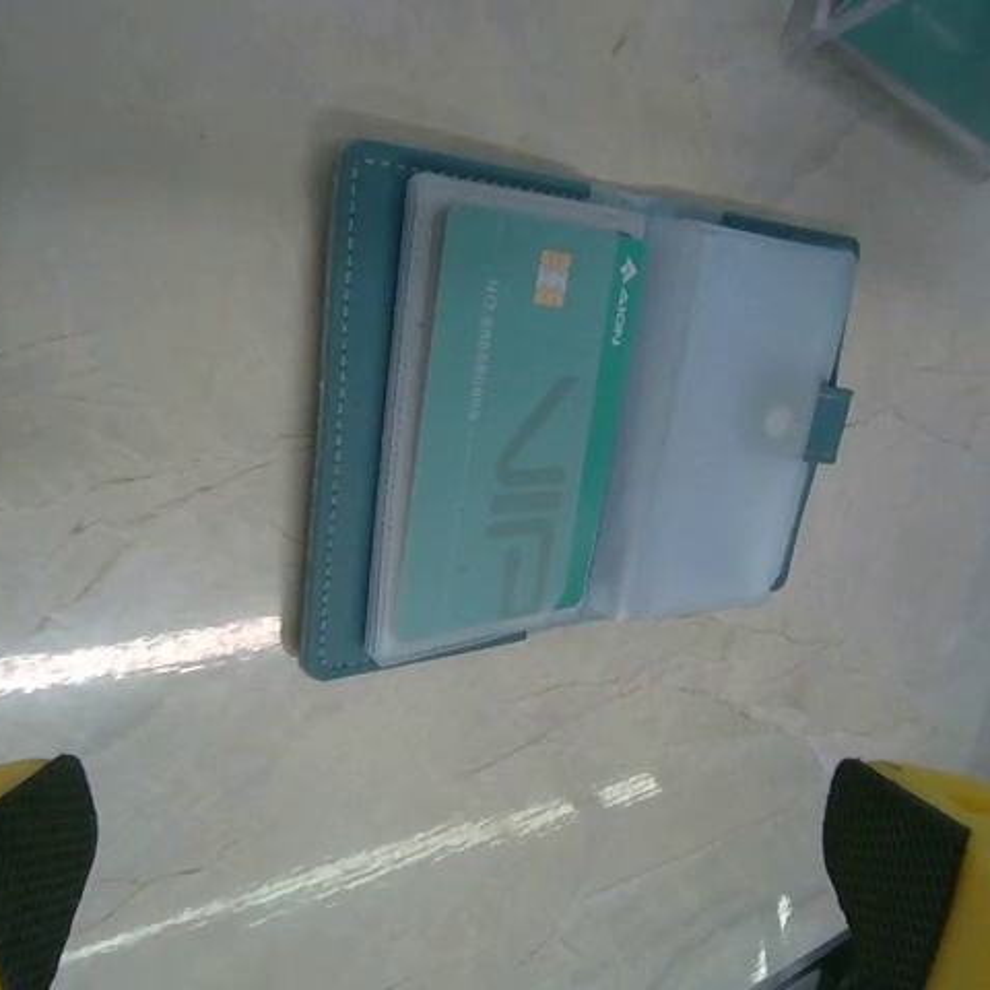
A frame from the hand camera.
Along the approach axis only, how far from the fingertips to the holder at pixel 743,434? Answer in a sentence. The forward distance from the fingertips along the gripper's axis to the holder at pixel 743,434 is 124 millimetres.
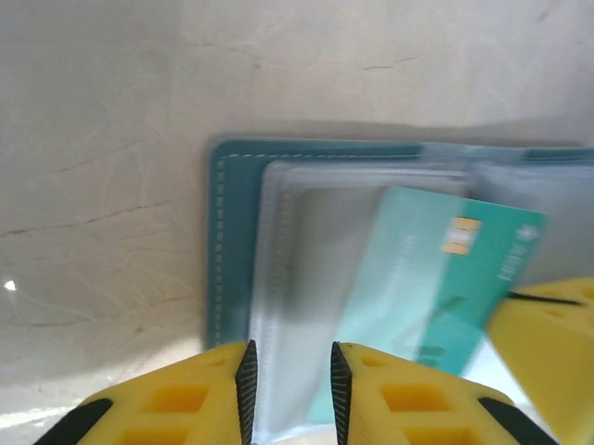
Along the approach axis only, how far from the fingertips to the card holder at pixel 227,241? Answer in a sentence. The forward distance from the fingertips along the gripper's axis to the card holder at pixel 227,241 is 11 millimetres.
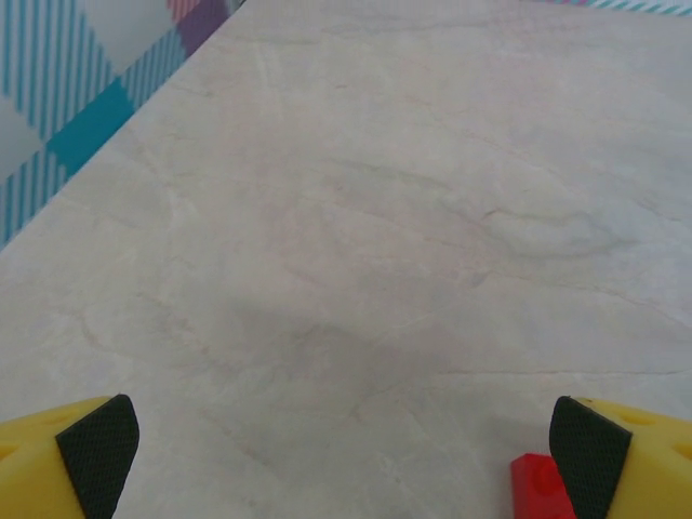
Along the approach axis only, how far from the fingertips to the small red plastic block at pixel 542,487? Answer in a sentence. The forward distance from the fingertips along the gripper's axis to the small red plastic block at pixel 542,487 is 23 millimetres.
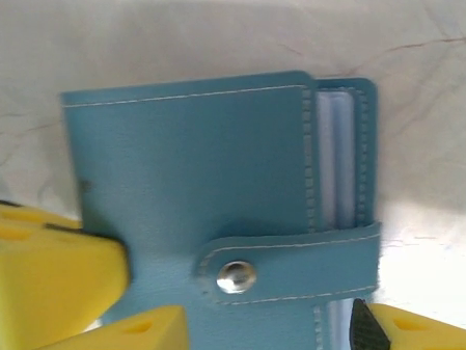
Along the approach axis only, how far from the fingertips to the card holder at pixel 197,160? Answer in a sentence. The forward distance from the fingertips along the gripper's axis to the card holder at pixel 197,160 is 29 millimetres.
